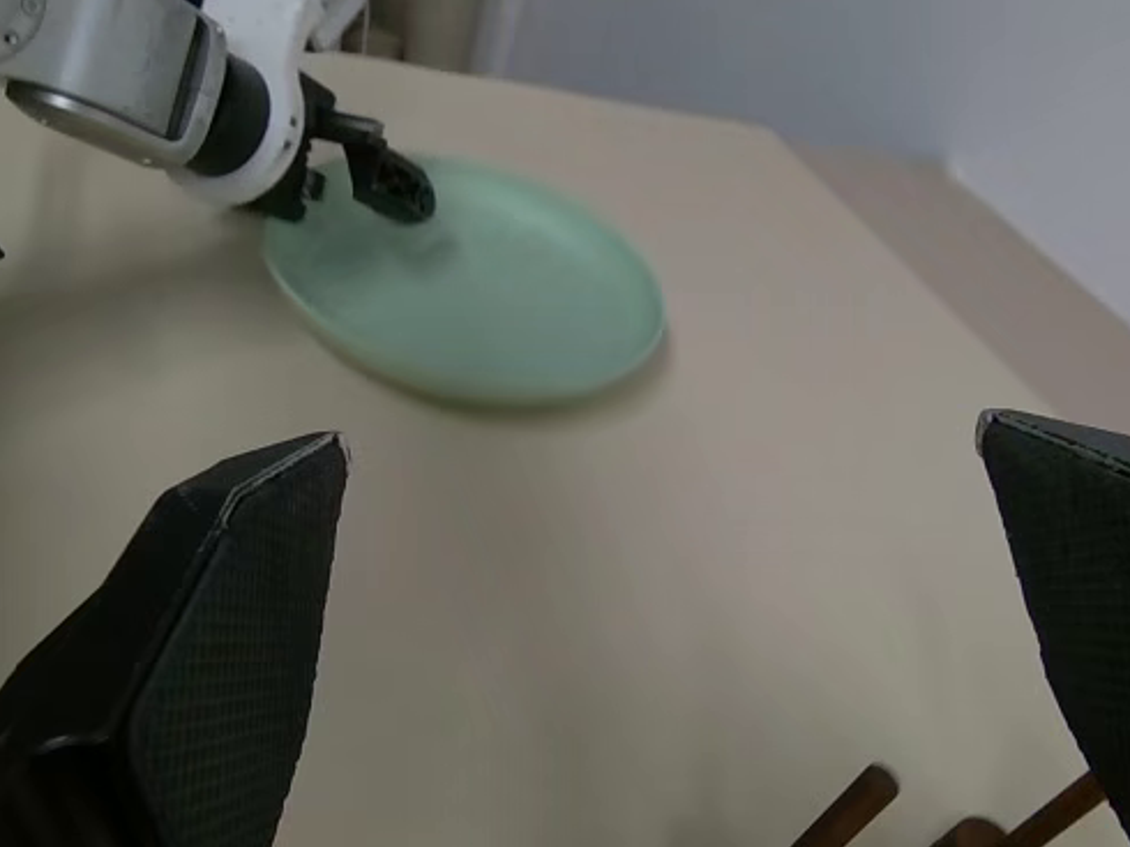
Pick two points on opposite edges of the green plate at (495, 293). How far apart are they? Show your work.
Physical size ~ 18.8 cm
Edges: (281, 222), (655, 346)
Size in pixels = sqrt((655 - 281)**2 + (346 - 222)**2) = 394 px
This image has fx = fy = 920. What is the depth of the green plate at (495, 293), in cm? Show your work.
Depth = focal length * physical size / size in pixels = 920 * 18.8 / 394 = 43.9 cm
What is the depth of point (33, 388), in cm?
32.1
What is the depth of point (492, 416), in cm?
38.5
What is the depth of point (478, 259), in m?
0.472
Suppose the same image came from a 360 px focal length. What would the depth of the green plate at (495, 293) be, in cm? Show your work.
Depth = focal length * physical size / size in pixels = 360 * 18.8 / 394 = 17.2 cm
